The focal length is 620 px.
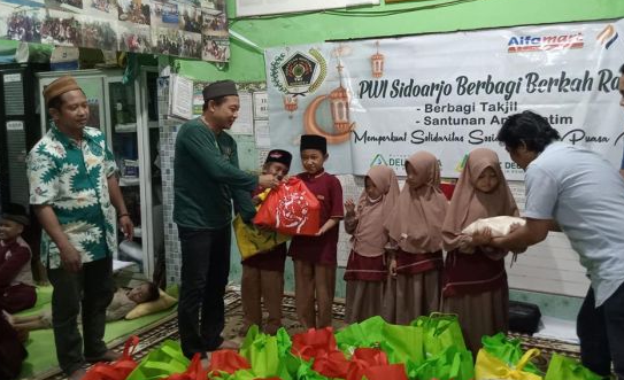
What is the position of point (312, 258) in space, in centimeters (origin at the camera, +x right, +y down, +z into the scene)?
(0, 36, 323)

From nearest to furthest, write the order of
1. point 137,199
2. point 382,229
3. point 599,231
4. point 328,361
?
point 599,231
point 328,361
point 382,229
point 137,199

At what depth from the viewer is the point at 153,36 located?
12.6 feet

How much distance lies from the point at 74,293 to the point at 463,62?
7.98 ft

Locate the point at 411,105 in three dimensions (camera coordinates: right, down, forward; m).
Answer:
(0.62, -0.52, 3.78)

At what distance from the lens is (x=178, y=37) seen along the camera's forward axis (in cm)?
403

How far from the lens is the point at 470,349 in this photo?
8.69 ft

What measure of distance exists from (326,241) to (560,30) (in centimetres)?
170

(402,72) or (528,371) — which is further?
(402,72)

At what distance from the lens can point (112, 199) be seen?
10.1 feet

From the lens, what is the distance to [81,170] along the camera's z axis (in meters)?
2.81

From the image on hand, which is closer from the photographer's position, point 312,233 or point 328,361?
point 328,361

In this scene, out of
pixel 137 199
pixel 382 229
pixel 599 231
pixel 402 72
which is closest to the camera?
pixel 599 231

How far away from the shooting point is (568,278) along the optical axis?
11.2 feet

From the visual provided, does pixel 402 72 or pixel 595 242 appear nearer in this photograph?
pixel 595 242

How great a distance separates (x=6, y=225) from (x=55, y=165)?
172 cm

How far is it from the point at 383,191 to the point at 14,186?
3.51 m

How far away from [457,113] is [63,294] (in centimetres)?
234

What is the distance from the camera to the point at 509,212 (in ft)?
8.72

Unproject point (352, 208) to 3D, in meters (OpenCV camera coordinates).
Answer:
(0.21, 0.10, 3.18)

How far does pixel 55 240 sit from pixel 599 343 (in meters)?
2.26

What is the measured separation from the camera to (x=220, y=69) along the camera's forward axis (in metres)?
4.44

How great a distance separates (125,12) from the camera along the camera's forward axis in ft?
11.8
